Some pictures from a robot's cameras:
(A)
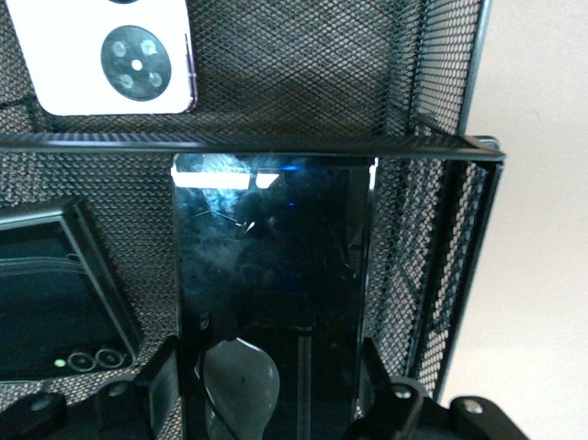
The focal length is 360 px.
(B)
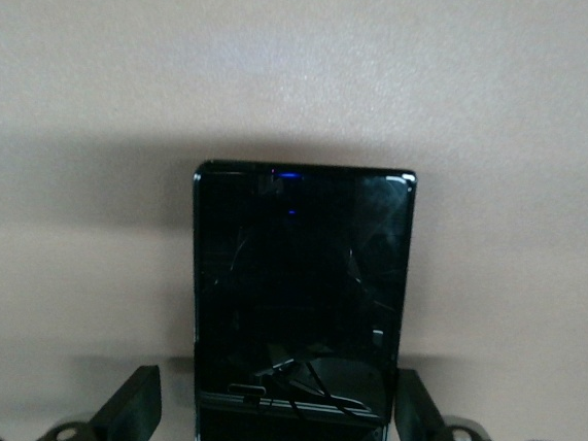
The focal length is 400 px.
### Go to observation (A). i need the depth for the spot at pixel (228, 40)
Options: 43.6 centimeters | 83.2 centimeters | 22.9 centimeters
22.9 centimeters

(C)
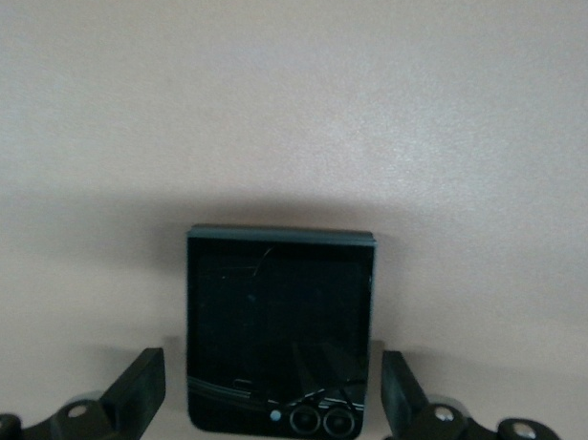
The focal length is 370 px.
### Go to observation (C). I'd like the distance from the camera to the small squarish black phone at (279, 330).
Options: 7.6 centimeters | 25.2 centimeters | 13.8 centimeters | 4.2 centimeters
13.8 centimeters

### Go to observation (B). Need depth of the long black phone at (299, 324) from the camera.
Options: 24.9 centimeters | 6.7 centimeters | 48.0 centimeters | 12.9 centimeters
12.9 centimeters

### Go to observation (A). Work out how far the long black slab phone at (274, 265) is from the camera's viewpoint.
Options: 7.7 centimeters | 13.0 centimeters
13.0 centimeters

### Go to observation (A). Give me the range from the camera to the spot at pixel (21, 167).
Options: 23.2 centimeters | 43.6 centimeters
23.2 centimeters

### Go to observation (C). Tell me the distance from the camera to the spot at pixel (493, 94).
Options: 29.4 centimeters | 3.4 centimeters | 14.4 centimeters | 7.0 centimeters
14.4 centimeters

